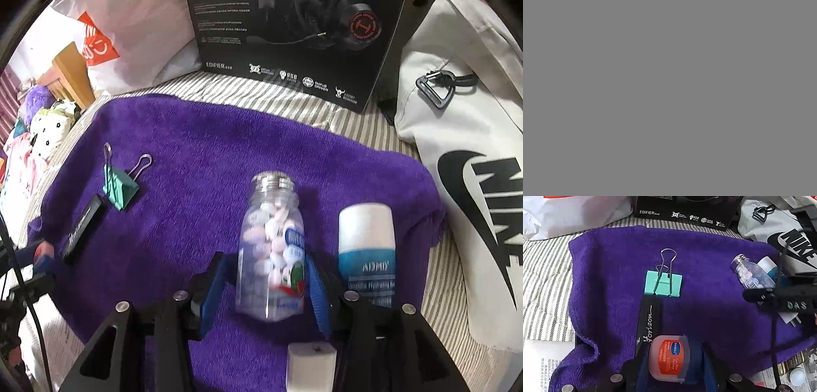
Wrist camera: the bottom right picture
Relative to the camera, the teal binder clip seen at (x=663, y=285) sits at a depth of 192 millimetres.
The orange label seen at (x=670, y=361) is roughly 16 millimetres across.
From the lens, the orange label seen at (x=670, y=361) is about 103 millimetres away.
